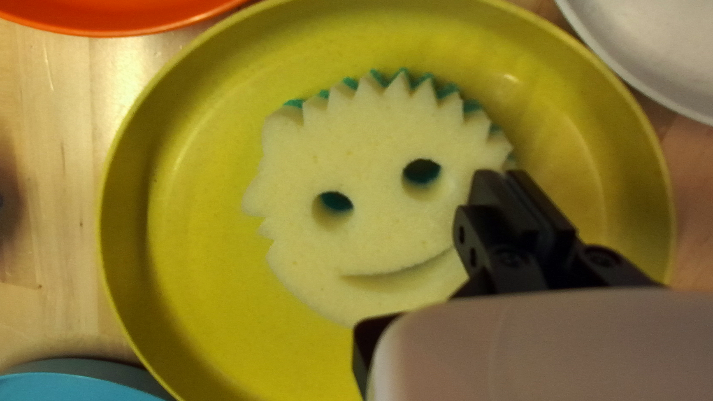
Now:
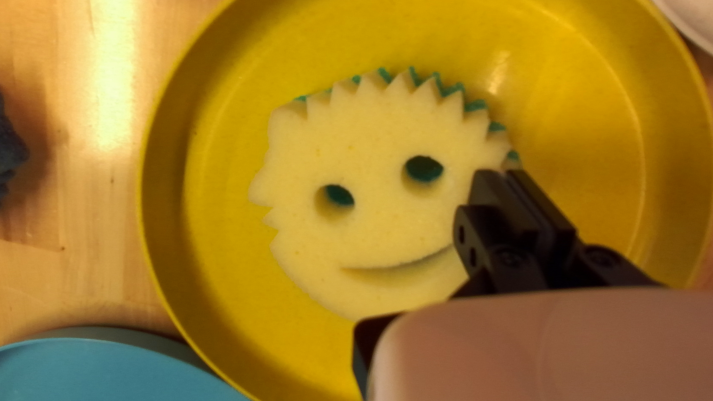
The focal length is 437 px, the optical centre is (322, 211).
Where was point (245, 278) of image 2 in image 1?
[212, 314]
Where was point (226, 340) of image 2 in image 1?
[196, 373]
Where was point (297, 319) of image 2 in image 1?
[264, 353]
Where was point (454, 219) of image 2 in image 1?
moved
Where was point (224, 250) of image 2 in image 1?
[190, 288]
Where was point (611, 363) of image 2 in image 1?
on the gripper
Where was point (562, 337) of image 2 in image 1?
on the gripper
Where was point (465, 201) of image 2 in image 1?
moved
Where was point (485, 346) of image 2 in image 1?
on the gripper
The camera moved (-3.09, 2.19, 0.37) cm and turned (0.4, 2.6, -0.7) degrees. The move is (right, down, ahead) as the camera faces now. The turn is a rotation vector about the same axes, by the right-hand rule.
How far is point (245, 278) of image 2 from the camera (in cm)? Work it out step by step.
Same point in image 1: (212, 314)
Lens distortion: small
With the camera's turn undone = (212, 314) rotated by (-0.4, -2.6, 0.7) degrees = (189, 317)
Disparity in x = 189 − 245 = -56 px
Pixels from centre = 189 − 322 = -133 px
Depth = (focal length × move right − pixels from centre × move ahead) ÷ disparity = (437 × (-3.09) − (-133) × 0.37) ÷ (-56) = (-1350.33 − (-49.21)) ÷ (-56) = -1301.12 ÷ (-56) = 23.2 cm
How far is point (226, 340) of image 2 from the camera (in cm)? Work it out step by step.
Same point in image 1: (196, 373)
Lens distortion: small
With the camera's turn undone = (196, 373) rotated by (-0.4, -2.6, 0.7) degrees = (172, 377)
Disparity in x = 172 − 226 = -54 px
Pixels from centre = 172 − 322 = -150 px
Depth = (focal length × move right − pixels from centre × move ahead) ÷ disparity = (437 × (-3.09) − (-150) × 0.37) ÷ (-54) = (-1350.33 − (-55.5)) ÷ (-54) = -1294.83 ÷ (-54) = 24.0 cm
